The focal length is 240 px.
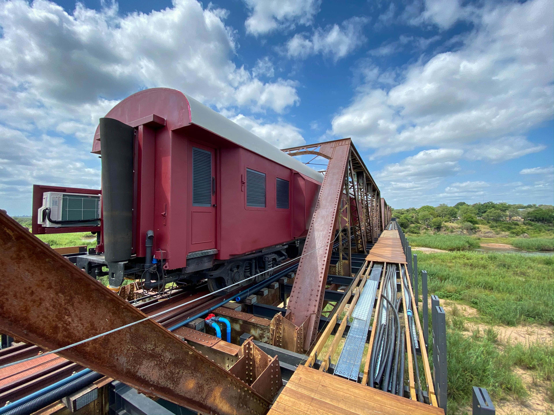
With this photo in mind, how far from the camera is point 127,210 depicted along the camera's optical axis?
3.63 m

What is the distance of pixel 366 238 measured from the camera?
13.7 m

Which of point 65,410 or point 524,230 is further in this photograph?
point 524,230

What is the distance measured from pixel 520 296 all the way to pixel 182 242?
11833mm

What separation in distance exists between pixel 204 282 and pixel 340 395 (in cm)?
454

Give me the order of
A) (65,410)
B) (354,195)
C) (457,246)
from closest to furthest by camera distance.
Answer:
(65,410) → (354,195) → (457,246)

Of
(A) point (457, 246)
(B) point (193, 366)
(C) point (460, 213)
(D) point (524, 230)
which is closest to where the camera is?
(B) point (193, 366)

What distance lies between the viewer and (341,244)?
271 inches

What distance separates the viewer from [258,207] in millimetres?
5344

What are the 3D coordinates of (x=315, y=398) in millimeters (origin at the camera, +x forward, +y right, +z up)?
(1998, 319, -1587)

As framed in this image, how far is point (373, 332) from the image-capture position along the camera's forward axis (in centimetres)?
308

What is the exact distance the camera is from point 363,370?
2.74 metres

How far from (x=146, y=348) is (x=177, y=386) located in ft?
1.28

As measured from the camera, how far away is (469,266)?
47.1 feet

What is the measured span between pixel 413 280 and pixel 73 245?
22805mm

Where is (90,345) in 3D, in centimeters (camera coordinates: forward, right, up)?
(121, -94, -69)

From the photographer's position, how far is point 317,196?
29.5 feet

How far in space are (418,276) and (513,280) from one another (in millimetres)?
3701

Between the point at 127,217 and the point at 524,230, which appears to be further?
the point at 524,230

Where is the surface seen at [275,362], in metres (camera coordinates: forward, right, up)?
(2.59, -0.02, -1.66)

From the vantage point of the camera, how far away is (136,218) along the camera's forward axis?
3.75 m

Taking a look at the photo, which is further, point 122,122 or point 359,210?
point 359,210

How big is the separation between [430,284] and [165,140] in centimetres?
1140
